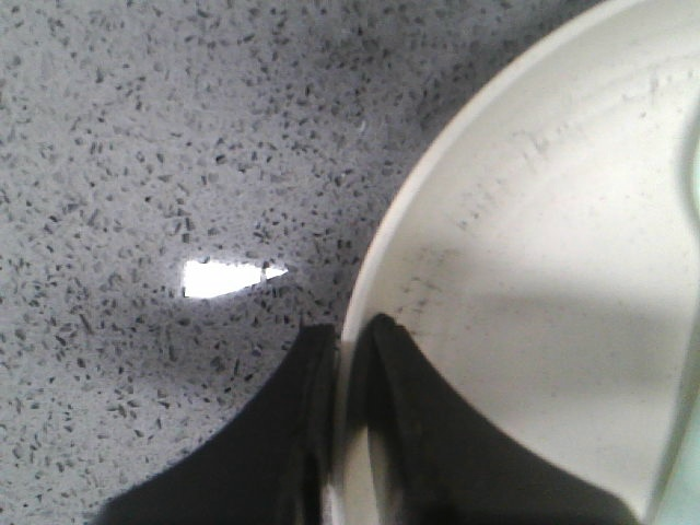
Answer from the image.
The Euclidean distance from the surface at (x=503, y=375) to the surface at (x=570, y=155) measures 57 mm.
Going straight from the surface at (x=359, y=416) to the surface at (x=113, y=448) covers 70 mm.
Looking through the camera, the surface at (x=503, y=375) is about 136 mm away.
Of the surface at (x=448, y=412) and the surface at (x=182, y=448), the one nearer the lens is the surface at (x=448, y=412).
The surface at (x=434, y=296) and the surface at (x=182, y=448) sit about 78 mm from each other.
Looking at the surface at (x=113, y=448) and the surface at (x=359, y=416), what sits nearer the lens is the surface at (x=359, y=416).
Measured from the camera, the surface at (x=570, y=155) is 127 mm away.
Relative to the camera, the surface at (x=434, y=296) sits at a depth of 133 mm.
